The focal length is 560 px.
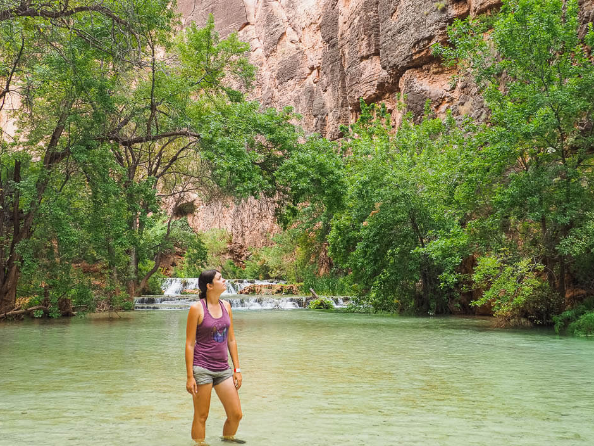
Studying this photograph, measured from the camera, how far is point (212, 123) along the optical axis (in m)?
16.8

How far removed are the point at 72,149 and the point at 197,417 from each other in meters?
13.6

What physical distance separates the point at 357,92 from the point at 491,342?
27.7 metres

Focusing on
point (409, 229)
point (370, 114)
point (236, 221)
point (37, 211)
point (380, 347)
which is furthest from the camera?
point (236, 221)

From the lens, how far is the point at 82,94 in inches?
643

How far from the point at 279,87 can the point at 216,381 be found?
152ft

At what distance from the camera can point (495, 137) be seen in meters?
14.0

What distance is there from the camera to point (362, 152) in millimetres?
24788

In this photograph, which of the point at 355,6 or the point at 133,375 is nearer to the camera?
the point at 133,375

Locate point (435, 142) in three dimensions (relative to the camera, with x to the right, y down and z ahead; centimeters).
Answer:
(585, -338, 2390)

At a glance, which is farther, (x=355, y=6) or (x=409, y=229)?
(x=355, y=6)

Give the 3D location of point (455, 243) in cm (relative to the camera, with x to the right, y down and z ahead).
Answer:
(430, 56, 1534)

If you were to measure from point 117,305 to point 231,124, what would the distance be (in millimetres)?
7871

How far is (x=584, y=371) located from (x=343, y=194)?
38.1ft

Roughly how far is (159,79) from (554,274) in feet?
43.7

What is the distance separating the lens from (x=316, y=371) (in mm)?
8295

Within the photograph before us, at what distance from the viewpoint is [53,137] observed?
17138 millimetres

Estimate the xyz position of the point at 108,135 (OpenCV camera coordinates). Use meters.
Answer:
(-5.88, -2.72, 17.49)

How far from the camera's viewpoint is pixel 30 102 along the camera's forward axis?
15.9 m

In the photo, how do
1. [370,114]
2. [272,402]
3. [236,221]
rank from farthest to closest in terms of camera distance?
[236,221]
[370,114]
[272,402]

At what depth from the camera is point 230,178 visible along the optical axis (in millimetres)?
16858

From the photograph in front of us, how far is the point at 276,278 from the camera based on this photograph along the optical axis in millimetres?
44197

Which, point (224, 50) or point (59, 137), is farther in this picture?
point (224, 50)
